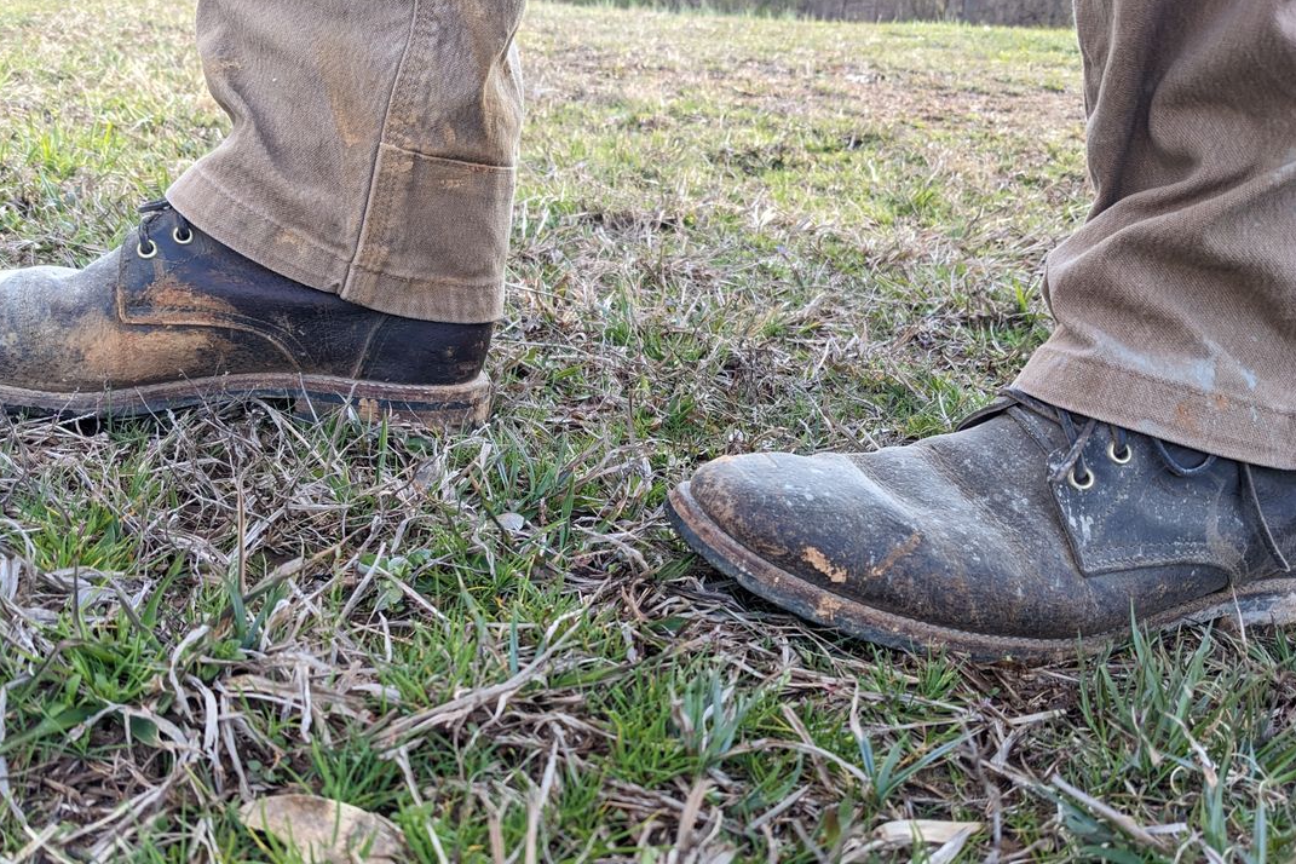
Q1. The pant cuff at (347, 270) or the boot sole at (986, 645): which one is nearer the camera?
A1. boot sole

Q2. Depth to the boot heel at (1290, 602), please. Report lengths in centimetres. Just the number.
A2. 61.8

